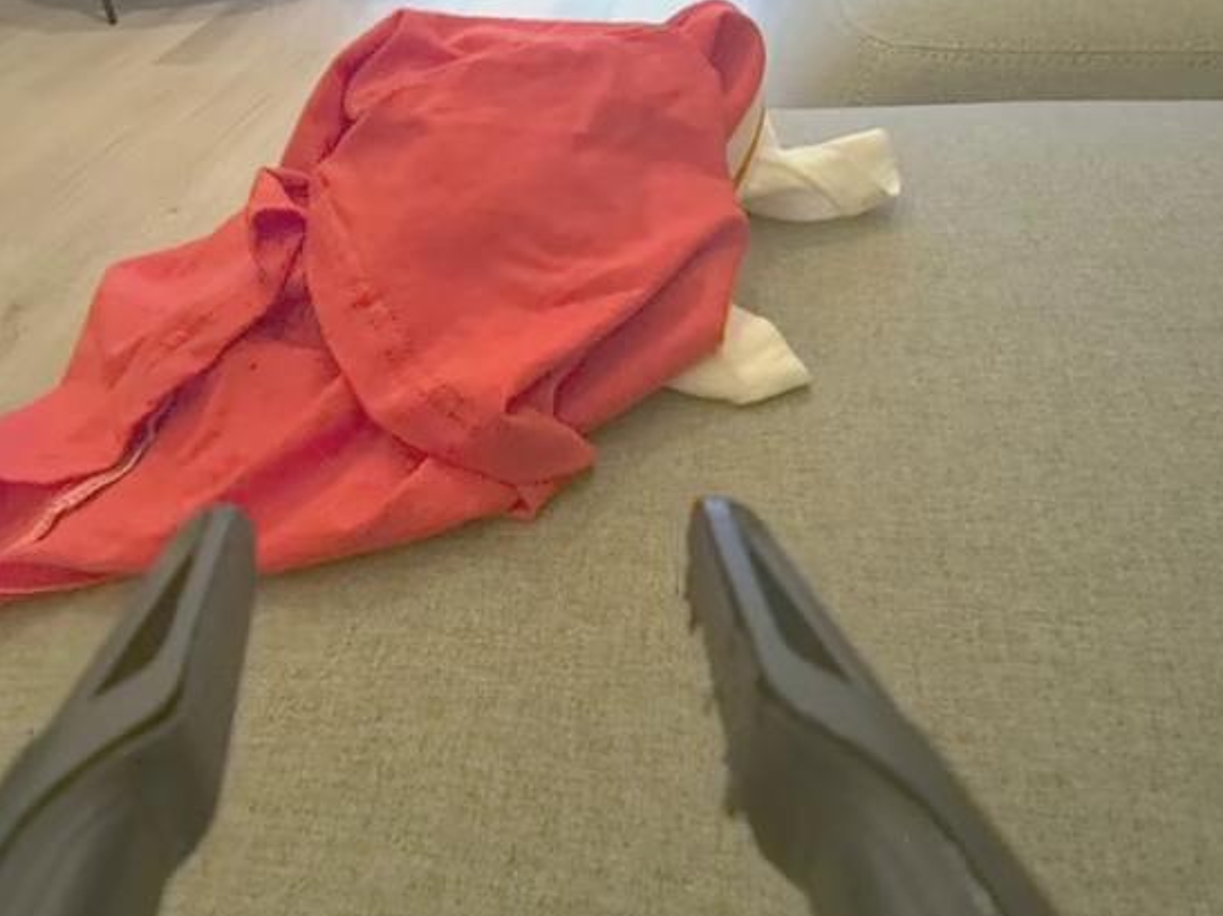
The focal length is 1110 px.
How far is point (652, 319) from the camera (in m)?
0.281
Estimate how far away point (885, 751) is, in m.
0.072
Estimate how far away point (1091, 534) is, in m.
0.233
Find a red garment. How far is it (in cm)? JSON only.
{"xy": [348, 368], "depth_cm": 27.6}
